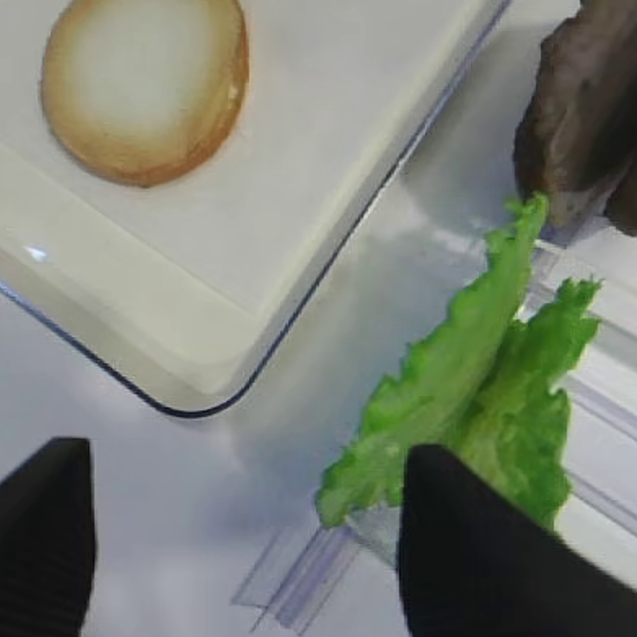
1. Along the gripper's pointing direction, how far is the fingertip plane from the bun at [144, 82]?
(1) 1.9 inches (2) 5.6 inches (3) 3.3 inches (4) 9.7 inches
4
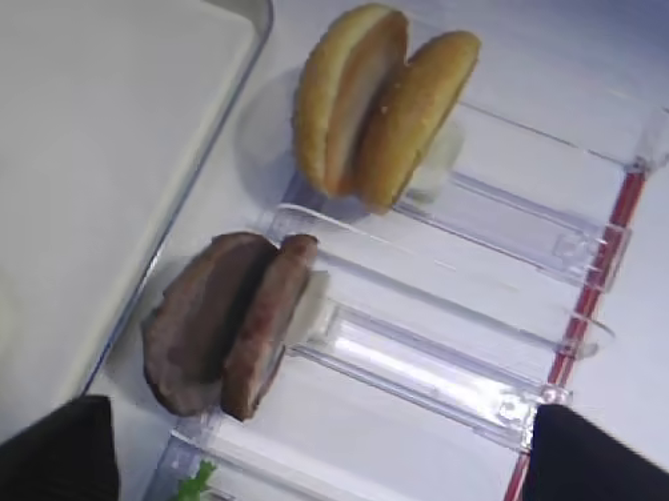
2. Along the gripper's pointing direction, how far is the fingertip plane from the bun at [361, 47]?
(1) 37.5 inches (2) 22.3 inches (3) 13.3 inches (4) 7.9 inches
4
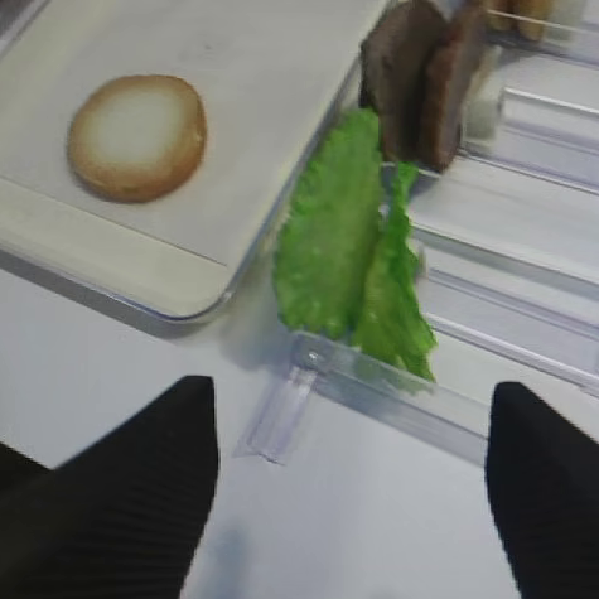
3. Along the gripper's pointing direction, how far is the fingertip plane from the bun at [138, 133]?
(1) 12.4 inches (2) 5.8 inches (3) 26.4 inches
1
